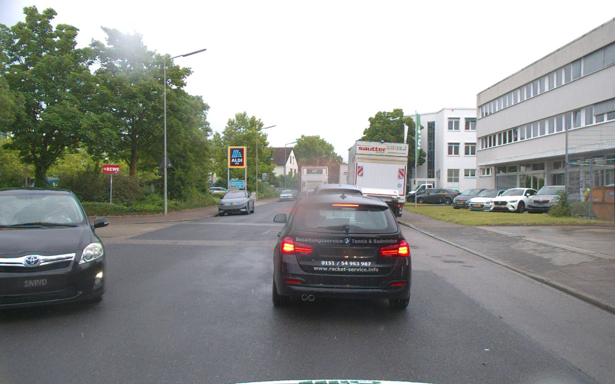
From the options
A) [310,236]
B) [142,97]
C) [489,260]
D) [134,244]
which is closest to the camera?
[310,236]

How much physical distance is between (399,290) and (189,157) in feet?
108

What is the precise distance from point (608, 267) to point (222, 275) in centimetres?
770

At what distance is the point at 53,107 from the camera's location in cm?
2516

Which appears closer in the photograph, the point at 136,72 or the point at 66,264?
the point at 66,264

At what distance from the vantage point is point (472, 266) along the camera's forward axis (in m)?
10.9

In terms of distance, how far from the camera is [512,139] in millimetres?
53007

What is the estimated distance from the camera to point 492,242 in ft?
52.5

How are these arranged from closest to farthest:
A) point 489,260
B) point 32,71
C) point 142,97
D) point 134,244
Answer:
1. point 489,260
2. point 134,244
3. point 32,71
4. point 142,97

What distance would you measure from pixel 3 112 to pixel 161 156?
46.3 ft

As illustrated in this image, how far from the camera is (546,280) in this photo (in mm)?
9646

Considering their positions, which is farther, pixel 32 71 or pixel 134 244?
pixel 32 71

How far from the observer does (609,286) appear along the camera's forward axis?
8.79 meters

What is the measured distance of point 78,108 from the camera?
28.6m

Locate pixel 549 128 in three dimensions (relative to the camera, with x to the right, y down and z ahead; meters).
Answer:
(20.73, -5.03, 45.30)

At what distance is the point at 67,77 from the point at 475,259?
23.9 metres

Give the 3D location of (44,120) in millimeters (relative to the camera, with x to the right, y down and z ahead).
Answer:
(-13184, -3222, 25466)

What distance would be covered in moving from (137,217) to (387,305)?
23.2m

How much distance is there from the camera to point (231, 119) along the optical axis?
72.8 m

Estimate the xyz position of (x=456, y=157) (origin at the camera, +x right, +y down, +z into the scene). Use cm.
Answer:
(2148, -450, 7706)

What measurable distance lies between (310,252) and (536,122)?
4760cm

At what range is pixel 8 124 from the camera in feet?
73.7
